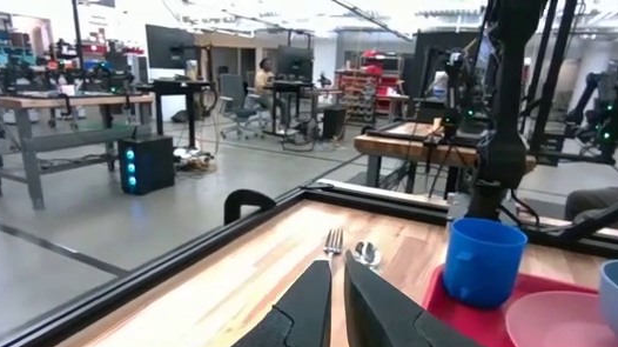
In gripper terms, how much left/right and up/down until the tool tip points at the plate at pixel (556,327)? No need to be exact. 11 in to the right, 8 in down
With depth held fixed, what translation aligns the gripper with the blue cup at pixel (475,282)? No need to be exact. 7 in to the right, 7 in down
what's the forward distance to the blue cup at pixel (475,282) from the fingertips along the approach axis
No need to be exact. 12 in
Along the approach direction, how far must the gripper still advance to reach the plate at pixel (556,327)? No need to be exact. 10 in
